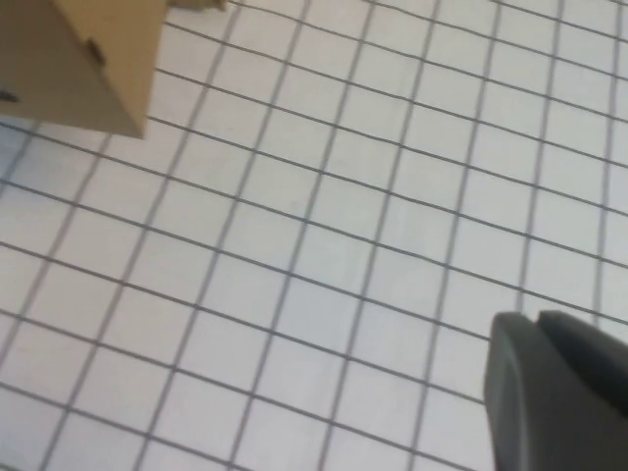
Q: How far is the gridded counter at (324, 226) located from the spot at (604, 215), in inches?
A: 7.6 in
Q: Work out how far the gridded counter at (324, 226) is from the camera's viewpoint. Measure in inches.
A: 15.6 in
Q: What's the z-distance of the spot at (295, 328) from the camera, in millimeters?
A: 367 mm
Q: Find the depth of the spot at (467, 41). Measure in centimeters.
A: 46.9 cm
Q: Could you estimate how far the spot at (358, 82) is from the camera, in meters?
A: 0.447 m
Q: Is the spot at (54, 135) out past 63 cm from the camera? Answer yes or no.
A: No
